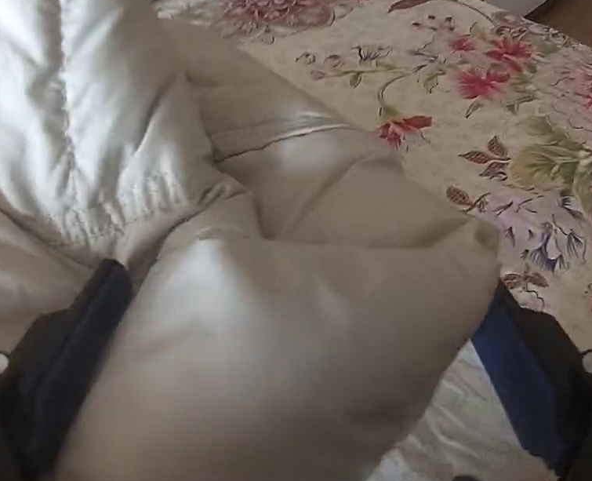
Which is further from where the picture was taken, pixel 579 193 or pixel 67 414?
pixel 579 193

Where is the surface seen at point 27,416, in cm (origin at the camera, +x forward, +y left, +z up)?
(6.8, 4.4, -3.2)

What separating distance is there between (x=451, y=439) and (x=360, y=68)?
0.270m

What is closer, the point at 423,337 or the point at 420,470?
the point at 423,337

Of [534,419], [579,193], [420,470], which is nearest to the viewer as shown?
[534,419]

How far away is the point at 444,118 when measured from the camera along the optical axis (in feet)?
0.997

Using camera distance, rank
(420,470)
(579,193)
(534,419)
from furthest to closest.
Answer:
(579,193) → (420,470) → (534,419)

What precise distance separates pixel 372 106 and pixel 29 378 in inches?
11.30

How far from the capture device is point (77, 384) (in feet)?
0.266

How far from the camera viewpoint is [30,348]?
0.078 m

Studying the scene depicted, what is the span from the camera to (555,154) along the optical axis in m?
0.276

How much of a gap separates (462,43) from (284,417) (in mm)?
376

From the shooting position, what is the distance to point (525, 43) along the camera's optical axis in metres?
0.369

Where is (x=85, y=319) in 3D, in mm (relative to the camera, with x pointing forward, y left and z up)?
(88, 41, -17)

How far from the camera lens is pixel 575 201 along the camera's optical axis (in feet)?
0.827

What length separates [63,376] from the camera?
0.077 metres

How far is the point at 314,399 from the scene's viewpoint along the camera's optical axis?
3.24 inches

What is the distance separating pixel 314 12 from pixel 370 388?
0.404 meters

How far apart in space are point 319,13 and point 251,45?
0.084 meters

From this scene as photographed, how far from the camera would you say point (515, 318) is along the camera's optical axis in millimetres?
89

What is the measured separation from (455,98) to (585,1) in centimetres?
264.2

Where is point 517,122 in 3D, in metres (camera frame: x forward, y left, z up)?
(0.299, -0.153, 0.075)
